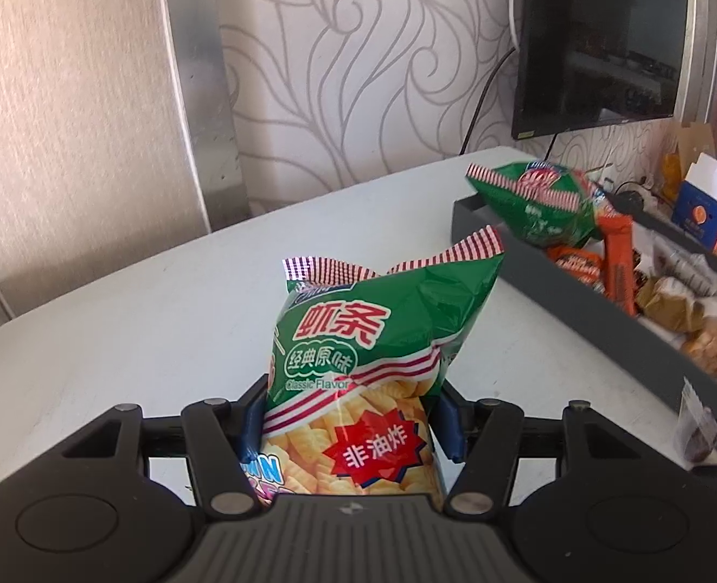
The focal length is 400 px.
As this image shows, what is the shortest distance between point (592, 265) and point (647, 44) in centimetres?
91.5

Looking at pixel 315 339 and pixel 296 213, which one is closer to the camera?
pixel 315 339

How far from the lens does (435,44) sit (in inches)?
20.82

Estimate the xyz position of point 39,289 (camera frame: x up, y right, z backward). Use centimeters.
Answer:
(0.1, -37.0, -36.4)

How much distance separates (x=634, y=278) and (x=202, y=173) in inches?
17.16

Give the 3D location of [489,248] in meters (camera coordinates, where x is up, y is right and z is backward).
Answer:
(0.016, 0.047, -0.141)

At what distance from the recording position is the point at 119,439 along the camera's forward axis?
7.5cm

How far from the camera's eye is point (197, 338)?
0.277 metres

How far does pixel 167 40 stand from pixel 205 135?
0.377ft

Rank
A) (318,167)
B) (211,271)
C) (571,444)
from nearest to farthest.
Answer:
(571,444) < (211,271) < (318,167)

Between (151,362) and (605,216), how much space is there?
1.274 feet

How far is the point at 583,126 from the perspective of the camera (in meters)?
0.698

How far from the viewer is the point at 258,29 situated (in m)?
0.399

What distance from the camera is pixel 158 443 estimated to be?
8.8 cm

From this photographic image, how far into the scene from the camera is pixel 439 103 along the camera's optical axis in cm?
59.6

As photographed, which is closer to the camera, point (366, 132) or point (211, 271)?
point (211, 271)

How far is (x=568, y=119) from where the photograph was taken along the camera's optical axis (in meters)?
0.658

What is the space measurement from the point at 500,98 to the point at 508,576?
2.520 ft

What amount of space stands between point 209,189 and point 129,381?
250 mm

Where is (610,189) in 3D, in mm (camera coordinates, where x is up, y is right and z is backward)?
(309, 774, -1042)

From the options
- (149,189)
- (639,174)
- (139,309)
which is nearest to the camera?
(139,309)

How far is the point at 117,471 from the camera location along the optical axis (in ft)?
0.200

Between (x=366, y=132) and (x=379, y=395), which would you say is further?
(x=366, y=132)
